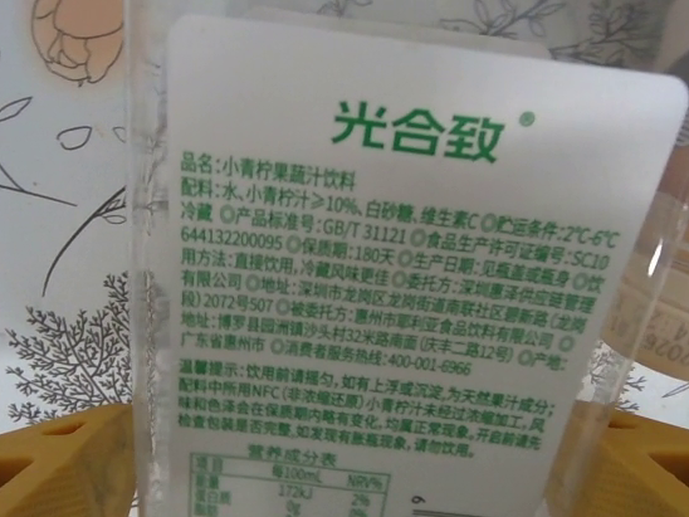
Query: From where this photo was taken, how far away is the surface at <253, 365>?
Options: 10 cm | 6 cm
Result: 6 cm
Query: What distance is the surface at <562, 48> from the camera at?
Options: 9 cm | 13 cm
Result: 9 cm
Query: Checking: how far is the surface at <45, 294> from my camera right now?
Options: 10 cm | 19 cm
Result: 10 cm
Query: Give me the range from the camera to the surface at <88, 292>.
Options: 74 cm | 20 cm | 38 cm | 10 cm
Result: 10 cm
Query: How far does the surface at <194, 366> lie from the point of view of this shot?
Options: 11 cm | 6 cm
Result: 6 cm
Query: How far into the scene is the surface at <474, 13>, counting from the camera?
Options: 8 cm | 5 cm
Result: 8 cm
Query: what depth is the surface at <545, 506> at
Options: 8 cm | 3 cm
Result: 8 cm
